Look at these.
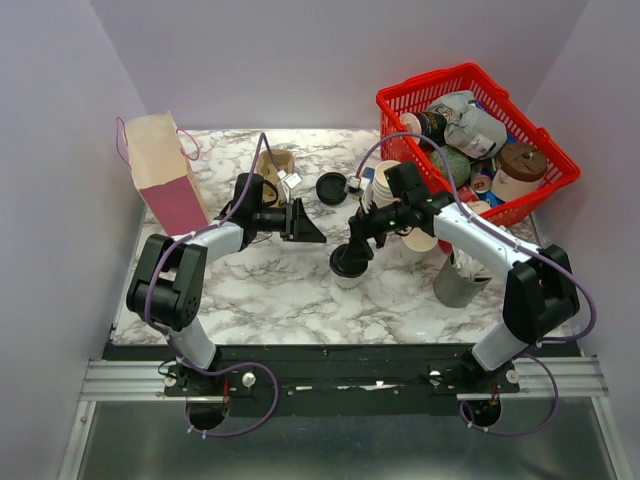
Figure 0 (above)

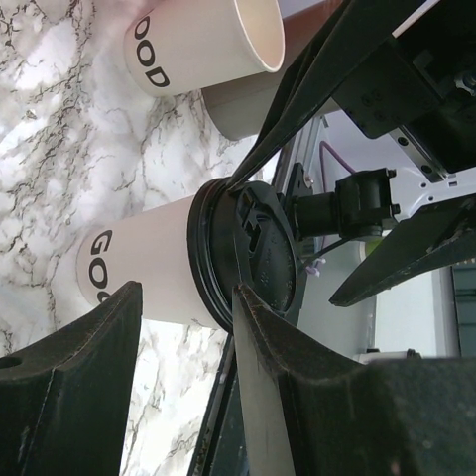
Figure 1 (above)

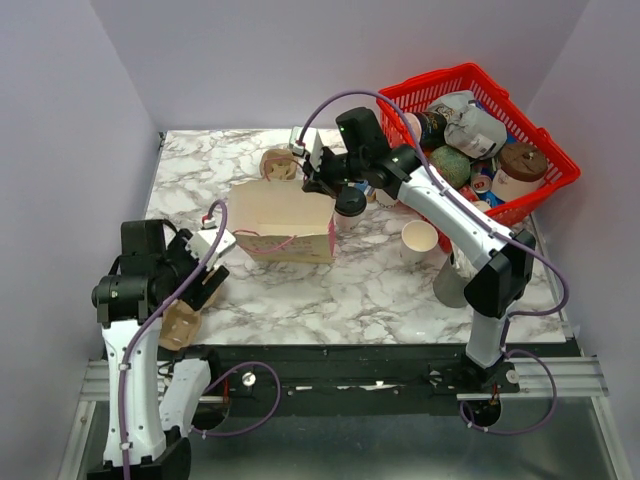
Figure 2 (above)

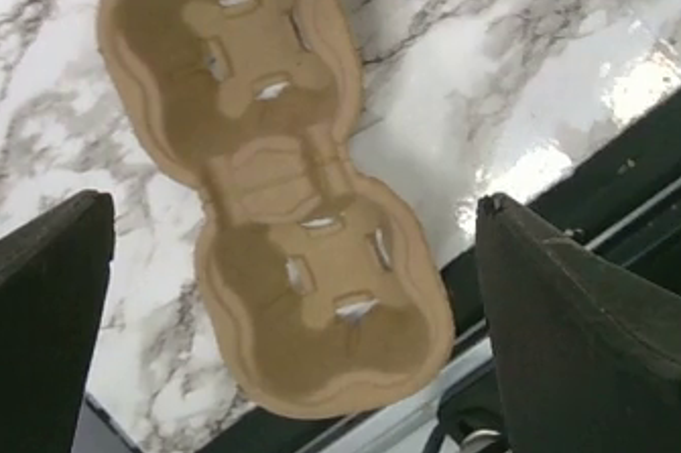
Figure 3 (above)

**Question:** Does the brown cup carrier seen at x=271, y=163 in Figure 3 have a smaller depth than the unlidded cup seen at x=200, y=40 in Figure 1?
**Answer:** No.

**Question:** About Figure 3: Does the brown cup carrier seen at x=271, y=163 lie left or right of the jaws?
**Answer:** Left.

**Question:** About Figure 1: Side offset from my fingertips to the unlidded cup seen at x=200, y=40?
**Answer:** 0.5cm right.

